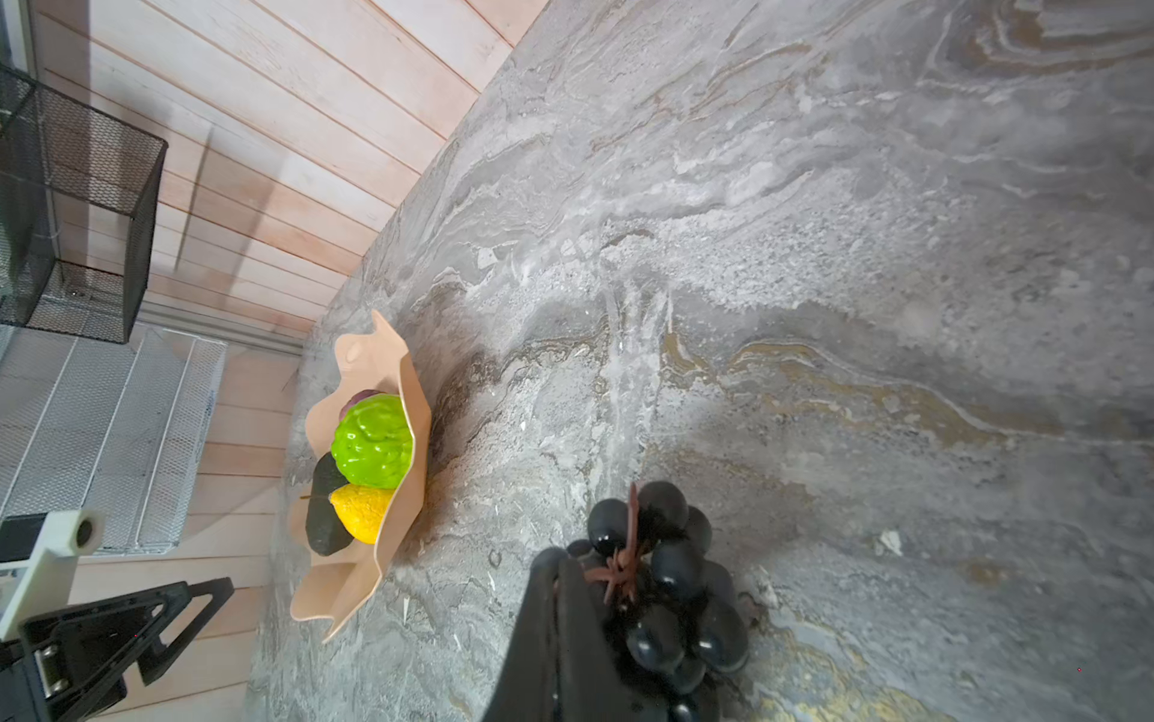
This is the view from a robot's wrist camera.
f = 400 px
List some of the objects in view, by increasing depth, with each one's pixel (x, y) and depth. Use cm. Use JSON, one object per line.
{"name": "green artichoke", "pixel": [372, 446], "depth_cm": 31.3}
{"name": "yellow lemon", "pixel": [362, 510], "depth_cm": 33.3}
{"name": "dark green avocado", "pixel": [326, 535], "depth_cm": 35.2}
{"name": "beige wavy bowl", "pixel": [335, 586], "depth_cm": 35.3}
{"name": "white wire mesh shelf", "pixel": [119, 432], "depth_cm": 61.1}

